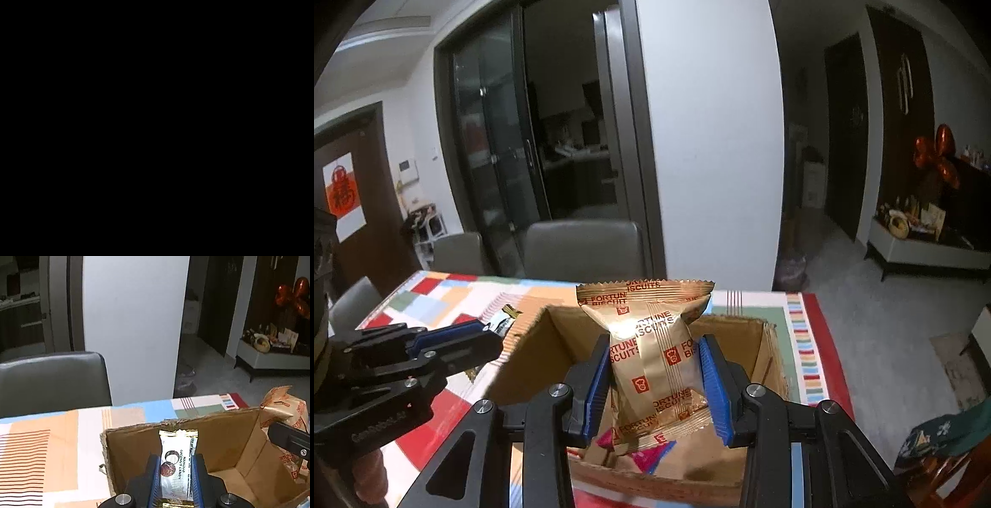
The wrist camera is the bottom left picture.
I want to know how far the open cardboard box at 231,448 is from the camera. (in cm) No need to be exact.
About 31cm

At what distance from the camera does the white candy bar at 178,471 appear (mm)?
About 112mm

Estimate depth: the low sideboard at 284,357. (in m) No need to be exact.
About 2.09m

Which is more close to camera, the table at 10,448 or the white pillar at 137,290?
The table

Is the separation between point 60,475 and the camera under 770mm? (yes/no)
Yes

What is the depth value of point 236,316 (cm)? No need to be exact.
About 240cm

